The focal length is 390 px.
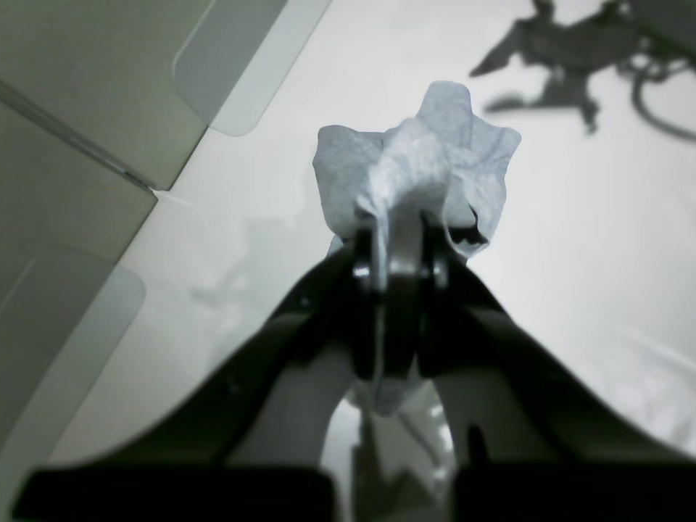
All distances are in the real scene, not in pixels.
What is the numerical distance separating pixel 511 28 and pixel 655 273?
0.369 meters

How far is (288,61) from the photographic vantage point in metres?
0.575

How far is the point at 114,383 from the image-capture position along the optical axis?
0.525 m

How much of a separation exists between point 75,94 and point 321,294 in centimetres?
44.7

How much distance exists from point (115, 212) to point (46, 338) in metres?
0.175

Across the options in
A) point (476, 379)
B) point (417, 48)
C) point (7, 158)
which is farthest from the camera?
point (417, 48)

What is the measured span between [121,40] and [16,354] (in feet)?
1.218

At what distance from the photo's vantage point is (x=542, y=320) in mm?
434

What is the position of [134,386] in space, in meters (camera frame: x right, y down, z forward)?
(-0.263, 0.157, 0.518)

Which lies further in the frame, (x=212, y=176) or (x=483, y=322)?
(x=212, y=176)

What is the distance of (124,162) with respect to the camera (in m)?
0.493

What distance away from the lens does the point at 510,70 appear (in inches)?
19.76

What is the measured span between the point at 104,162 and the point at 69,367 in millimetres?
269

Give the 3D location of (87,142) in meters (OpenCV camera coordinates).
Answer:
(-0.270, -0.124, 0.444)

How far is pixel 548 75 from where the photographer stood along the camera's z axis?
0.491m

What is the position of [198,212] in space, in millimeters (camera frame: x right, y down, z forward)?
(-198, -65, 555)

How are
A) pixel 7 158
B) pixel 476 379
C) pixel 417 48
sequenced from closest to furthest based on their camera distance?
1. pixel 476 379
2. pixel 7 158
3. pixel 417 48

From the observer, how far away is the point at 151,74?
18.45 inches

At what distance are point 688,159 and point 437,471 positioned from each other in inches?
18.75

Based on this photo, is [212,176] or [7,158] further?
[212,176]

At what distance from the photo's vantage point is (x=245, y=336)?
49.8 centimetres

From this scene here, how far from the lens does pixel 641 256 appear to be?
42.6 centimetres
